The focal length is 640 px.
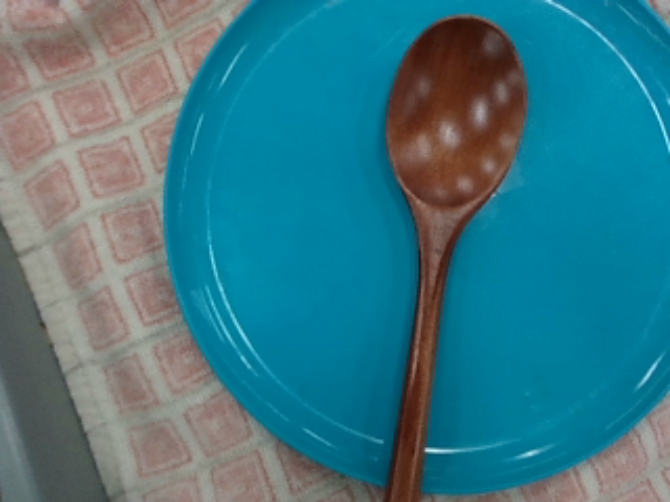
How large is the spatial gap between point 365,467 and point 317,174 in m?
0.092

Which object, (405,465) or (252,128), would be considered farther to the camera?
(252,128)

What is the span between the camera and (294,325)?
20.2 cm

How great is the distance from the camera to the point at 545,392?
200mm

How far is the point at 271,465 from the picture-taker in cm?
19.9

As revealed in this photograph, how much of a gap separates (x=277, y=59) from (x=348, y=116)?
0.030 m

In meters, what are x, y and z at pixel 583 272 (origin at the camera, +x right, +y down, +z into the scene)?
(0.075, 0.007, 0.203)

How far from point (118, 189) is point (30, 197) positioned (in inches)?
1.11

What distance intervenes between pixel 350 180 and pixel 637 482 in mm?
130

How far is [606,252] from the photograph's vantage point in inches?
8.02

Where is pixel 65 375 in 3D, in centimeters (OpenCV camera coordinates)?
(-8.9, 4.0, 20.6)

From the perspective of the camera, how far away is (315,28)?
0.689 ft

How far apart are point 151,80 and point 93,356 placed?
0.092 m

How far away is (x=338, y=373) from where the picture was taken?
0.658ft

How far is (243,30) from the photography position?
0.207 m

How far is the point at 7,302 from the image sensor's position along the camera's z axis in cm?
19.6

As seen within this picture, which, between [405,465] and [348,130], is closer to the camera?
[405,465]

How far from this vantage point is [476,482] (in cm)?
19.5

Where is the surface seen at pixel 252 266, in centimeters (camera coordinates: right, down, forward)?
(-3.0, 0.5, 20.4)

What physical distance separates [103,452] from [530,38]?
19.1 cm
